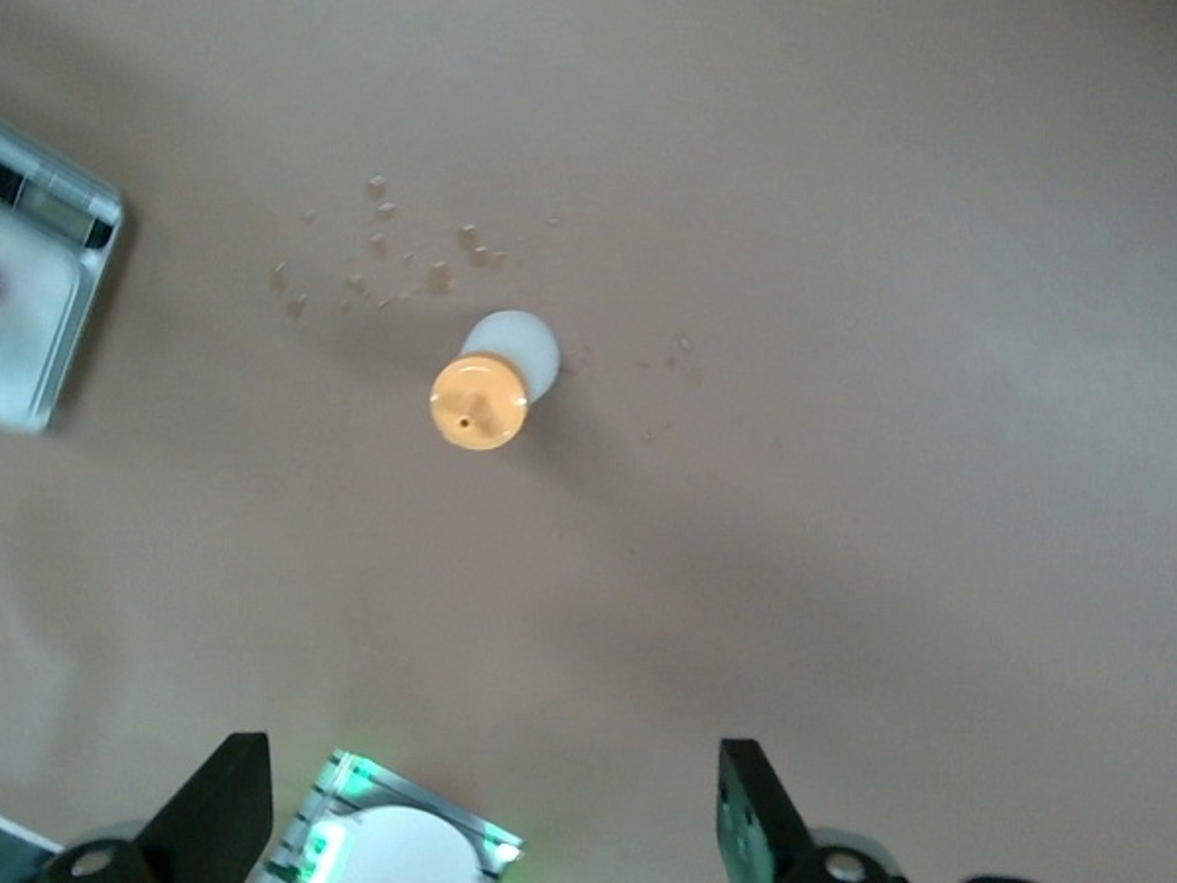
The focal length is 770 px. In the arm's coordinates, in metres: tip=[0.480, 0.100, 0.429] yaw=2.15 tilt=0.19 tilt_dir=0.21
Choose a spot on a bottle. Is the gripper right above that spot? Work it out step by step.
Bottle: at (503, 369)
Spot straight below the gripper: (570, 390)
Error right in the picture: about -0.030 m
Error up in the picture: about 0.041 m
Picture right, in the arm's axes = (cos(yaw), sin(yaw)) = (cos(2.15), sin(2.15)) = (-0.547, 0.837)
Picture up, in the arm's axes = (-sin(yaw), cos(yaw)) = (-0.837, -0.547)
Move = error right * picture right + error up * picture up = -0.030 * (-0.547, 0.837) + 0.041 * (-0.837, -0.547) = (-0.018, -0.048) m
Target = tip + move = (0.480, 0.100) + (-0.018, -0.048) = (0.462, 0.052) m
Distance to move = sqrt((-0.018)^2 + (-0.048)^2) = 0.051 m
Lined up (within 0.02 m)? 0.051 >= 0.02, so no
